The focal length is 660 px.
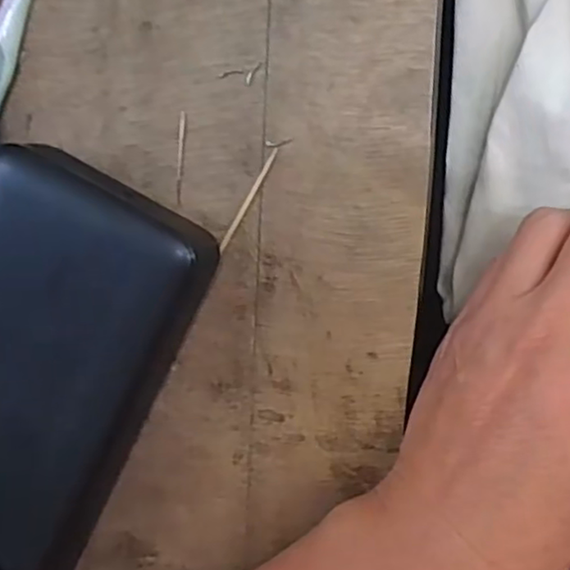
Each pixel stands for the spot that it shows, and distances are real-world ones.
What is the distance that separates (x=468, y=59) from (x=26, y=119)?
0.152m

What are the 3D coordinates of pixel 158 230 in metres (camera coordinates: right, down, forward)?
(-0.037, -0.016, 0.208)

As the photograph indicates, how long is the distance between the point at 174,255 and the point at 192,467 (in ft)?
0.274

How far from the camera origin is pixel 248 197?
21.9 cm

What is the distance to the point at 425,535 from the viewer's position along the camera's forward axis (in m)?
0.180

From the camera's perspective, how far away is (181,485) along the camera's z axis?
24.7 cm

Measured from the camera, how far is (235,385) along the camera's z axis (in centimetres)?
23.3

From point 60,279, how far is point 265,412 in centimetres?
7.9

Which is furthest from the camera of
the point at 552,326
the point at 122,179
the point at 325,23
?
the point at 122,179

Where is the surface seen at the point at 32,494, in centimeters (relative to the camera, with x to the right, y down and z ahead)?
(-8.1, 6.9, 23.4)

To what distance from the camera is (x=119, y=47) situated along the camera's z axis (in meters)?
0.223

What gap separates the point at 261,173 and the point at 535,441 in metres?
0.118

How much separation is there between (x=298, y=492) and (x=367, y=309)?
0.232ft

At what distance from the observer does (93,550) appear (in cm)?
26.0

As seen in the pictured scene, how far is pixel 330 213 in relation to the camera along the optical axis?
0.214 meters

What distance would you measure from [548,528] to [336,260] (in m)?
0.102

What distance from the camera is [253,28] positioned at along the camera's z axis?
8.24 inches

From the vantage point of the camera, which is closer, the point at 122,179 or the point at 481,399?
the point at 481,399

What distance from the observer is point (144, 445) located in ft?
0.813

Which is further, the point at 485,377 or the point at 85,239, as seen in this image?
the point at 85,239

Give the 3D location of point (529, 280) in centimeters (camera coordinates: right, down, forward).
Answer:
(7.2, -0.1, 18.3)

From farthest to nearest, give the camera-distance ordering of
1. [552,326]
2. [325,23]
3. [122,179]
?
[122,179]
[325,23]
[552,326]

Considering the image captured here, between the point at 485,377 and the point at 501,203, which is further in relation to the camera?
the point at 501,203
